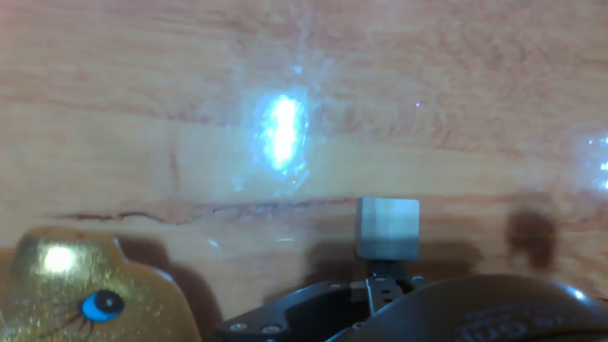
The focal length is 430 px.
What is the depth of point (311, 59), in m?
0.238
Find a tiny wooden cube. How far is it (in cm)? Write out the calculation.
Location: (387, 215)
Opposite edges: (356, 228), (418, 230)
Span in the image = √((418 - 356)² + (230 - 228)²) = 62 px
True span ≈ 2.9 cm
Distance from the camera = focal length · true span / span in the image = 430 · 2.9 / 62 = 20.1 cm
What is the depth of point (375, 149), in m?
0.236
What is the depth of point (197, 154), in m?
0.235
